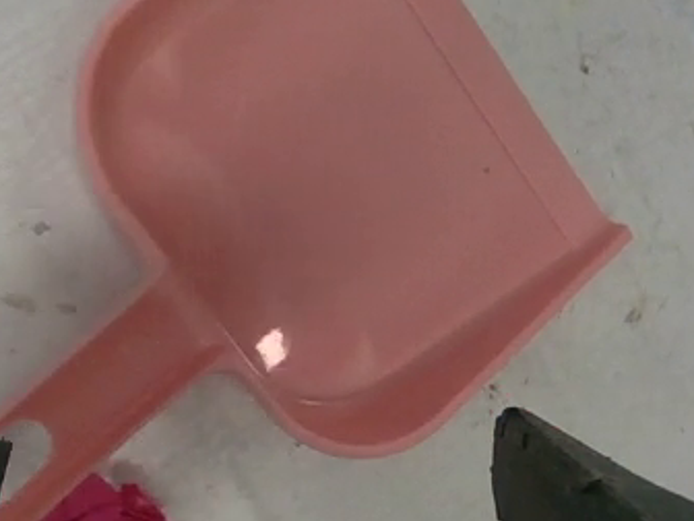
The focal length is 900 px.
Query: Depth estimate for the point at column 620, row 187, please.
Result: 29.6 cm
Query: Depth check: which is nearer the camera, the point at column 566, row 60 or the point at column 67, row 331?
Result: The point at column 67, row 331
Query: Does the point at column 678, row 102 or the point at column 162, row 338 sit farther from the camera?
Result: The point at column 678, row 102
Query: What distance is the point at column 354, row 271 from the camera at?
Result: 26.6 cm
Query: From this vantage point, how far off is the point at column 451, row 143?
Result: 27.4 cm
Query: From the point at column 354, row 271, how far is the point at column 451, row 143?
Result: 4.9 cm
